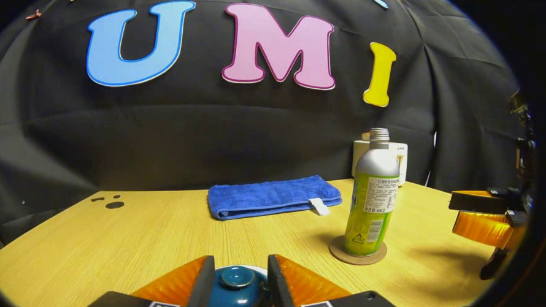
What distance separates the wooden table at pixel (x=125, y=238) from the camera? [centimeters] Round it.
~22cm
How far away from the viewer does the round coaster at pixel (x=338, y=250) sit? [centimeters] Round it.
~23cm
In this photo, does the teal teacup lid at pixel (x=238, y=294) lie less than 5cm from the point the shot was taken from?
No
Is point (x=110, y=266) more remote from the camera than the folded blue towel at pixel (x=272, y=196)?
No
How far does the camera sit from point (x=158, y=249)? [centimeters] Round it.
~21cm
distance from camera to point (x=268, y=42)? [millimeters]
~472mm
